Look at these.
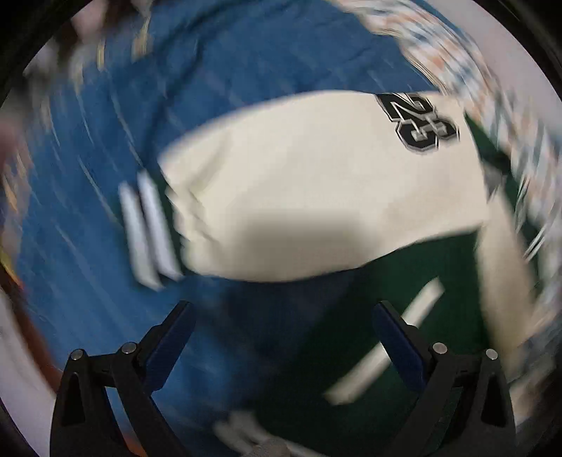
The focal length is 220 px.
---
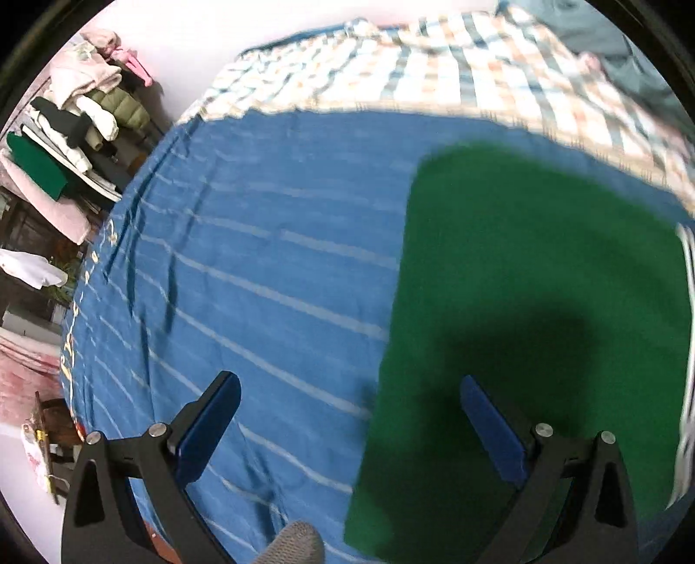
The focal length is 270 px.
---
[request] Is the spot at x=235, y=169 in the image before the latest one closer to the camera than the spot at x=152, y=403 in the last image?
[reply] yes
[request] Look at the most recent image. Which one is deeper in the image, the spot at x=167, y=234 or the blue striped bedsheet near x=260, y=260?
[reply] the spot at x=167, y=234
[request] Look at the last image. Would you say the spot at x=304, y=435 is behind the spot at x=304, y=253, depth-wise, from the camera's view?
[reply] no
